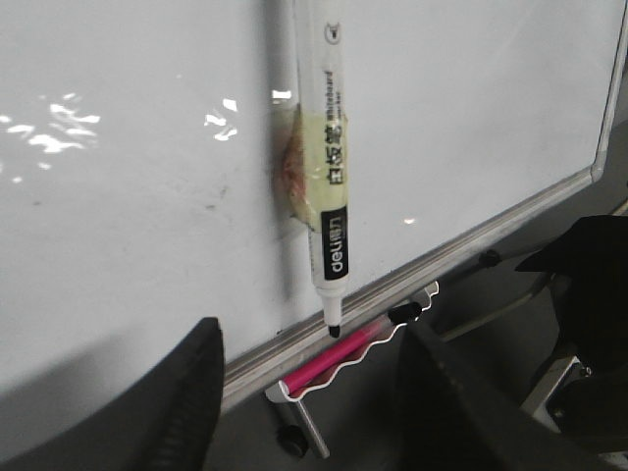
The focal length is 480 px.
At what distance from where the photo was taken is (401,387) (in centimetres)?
11.1

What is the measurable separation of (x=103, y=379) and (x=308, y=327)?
0.091m

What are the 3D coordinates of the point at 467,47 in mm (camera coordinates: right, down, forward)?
(81, -89, 258)

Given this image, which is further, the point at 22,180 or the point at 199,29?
the point at 199,29

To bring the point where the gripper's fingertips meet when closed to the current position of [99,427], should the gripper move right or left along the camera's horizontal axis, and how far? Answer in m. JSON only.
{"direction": "left", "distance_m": 0.030}

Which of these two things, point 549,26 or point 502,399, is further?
point 549,26

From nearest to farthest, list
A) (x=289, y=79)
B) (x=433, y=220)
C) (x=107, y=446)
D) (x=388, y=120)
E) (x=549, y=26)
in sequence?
(x=107, y=446) < (x=289, y=79) < (x=388, y=120) < (x=433, y=220) < (x=549, y=26)

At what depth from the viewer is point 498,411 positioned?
77mm

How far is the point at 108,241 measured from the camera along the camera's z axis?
0.473 feet

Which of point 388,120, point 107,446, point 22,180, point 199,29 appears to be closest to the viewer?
point 107,446

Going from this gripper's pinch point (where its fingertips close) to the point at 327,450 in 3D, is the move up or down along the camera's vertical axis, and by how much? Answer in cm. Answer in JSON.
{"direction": "down", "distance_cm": 7.6}

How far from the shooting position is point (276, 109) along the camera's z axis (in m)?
0.178

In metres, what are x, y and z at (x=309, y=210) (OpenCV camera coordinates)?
(-0.002, -0.002, 0.176)

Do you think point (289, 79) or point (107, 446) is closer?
point (107, 446)

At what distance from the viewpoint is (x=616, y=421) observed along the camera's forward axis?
0.404m

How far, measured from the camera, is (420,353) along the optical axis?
0.098m

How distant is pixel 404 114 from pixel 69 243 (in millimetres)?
160

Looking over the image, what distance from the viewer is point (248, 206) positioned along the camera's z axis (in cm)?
17.9

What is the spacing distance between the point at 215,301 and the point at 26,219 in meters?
0.071

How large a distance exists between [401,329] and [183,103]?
167mm

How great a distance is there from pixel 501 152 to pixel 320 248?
195 millimetres

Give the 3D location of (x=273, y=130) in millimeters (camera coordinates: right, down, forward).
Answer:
(-15, -32, 179)

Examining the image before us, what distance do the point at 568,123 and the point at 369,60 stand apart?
0.262m

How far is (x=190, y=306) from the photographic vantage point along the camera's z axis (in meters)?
0.171

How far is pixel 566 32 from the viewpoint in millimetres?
344

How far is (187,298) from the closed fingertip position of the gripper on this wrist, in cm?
6.9

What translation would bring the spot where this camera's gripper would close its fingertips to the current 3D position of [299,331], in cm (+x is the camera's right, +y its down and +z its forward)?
(-0.6, 1.8, 9.8)
